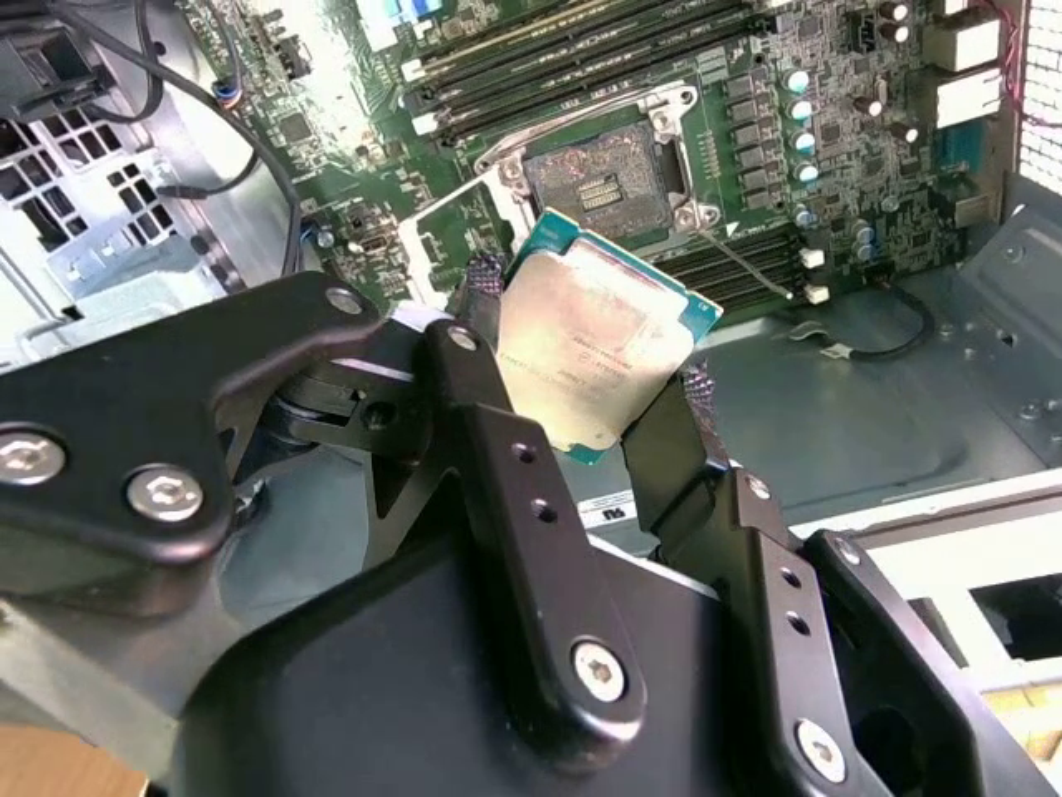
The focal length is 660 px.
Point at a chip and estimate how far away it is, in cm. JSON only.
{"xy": [608, 341], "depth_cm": 14.2}
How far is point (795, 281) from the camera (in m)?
0.322
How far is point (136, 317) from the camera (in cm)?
26.0
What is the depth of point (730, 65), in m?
0.275
